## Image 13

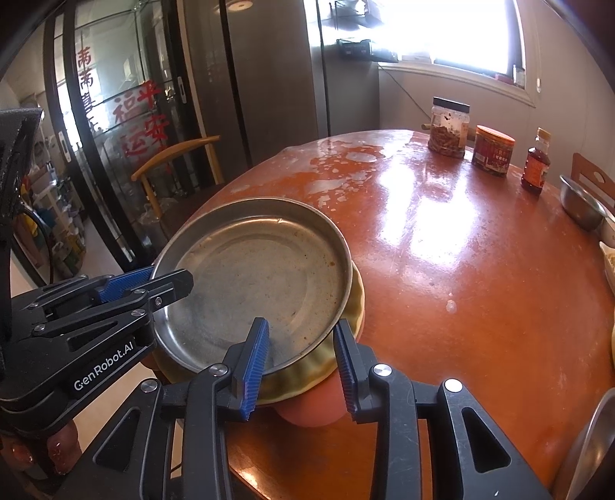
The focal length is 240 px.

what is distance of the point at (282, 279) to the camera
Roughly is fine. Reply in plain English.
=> Estimated at 0.16 metres.
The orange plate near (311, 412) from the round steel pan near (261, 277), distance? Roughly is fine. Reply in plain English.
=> Around 0.10 metres.
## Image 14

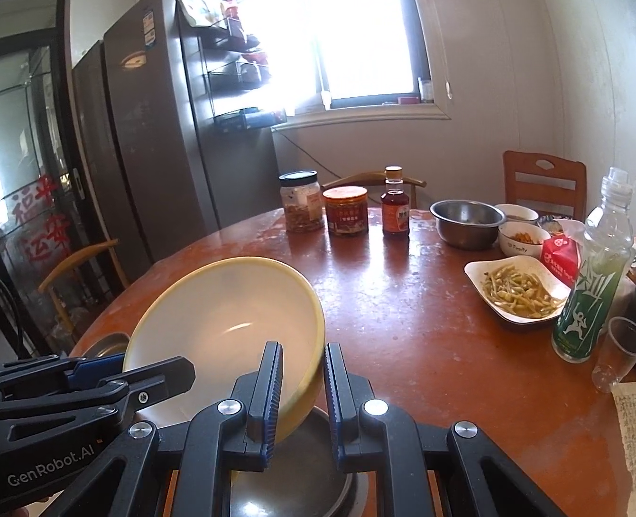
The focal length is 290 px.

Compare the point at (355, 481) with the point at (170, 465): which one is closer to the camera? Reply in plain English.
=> That's the point at (170, 465).
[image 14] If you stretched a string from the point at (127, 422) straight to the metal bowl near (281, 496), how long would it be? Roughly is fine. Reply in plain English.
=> About 0.15 metres apart.
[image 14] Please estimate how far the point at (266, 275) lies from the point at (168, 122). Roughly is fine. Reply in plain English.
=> My estimate is 1.05 metres.
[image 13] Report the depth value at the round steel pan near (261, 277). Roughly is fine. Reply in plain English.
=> Roughly 0.16 metres from the viewpoint.
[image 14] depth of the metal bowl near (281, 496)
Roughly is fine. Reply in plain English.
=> The metal bowl near (281, 496) sits about 0.16 metres away.
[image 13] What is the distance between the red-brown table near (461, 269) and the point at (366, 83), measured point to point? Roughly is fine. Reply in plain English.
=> Approximately 1.19 metres.
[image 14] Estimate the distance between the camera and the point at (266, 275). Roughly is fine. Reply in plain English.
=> The point at (266, 275) sits about 0.17 metres away.
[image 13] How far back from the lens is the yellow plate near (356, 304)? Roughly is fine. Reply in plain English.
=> I'd say 0.14 metres.
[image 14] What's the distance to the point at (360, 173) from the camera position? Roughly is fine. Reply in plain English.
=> 1.41 metres.
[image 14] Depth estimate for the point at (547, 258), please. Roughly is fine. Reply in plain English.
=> It's 0.38 metres away.
